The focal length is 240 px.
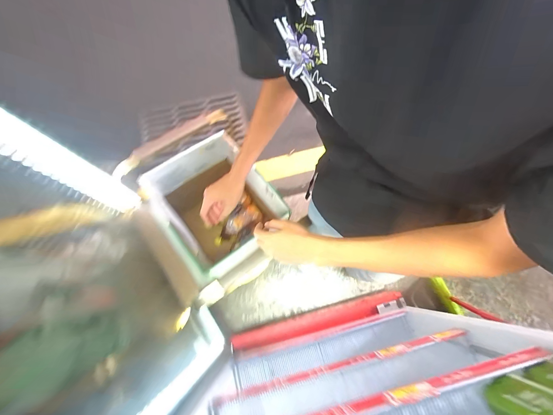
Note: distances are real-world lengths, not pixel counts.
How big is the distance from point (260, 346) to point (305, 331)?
230mm

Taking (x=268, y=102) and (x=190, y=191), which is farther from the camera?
(x=190, y=191)

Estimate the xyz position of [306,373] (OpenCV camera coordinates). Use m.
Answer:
(0.091, 0.502, 0.737)

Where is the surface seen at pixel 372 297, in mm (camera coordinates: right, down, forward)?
(520, 489, 1320)

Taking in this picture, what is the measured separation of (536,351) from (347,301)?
3.025 feet

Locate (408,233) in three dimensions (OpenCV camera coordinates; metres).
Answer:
(0.192, 0.037, 0.353)

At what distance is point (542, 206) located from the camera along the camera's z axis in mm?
196

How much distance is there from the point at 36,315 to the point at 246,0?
1558 mm

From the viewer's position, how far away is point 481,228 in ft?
0.976

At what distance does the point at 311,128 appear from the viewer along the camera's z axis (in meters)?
1.809

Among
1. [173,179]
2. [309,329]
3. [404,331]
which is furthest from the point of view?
[309,329]

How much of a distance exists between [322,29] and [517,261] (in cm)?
32.2

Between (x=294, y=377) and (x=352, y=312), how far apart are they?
61.3cm

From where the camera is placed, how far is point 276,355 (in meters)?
1.077

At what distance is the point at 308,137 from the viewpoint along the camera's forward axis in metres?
1.809

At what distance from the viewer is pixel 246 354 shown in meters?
1.129

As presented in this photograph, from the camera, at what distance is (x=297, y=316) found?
4.502ft

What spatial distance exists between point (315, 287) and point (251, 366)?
1.887 feet

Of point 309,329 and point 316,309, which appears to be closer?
point 309,329

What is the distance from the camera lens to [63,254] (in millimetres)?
1333

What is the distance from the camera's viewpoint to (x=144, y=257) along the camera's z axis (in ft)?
5.113

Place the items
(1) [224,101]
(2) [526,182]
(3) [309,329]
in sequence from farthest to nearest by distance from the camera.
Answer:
1. (1) [224,101]
2. (3) [309,329]
3. (2) [526,182]

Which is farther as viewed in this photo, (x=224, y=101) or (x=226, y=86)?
(x=224, y=101)
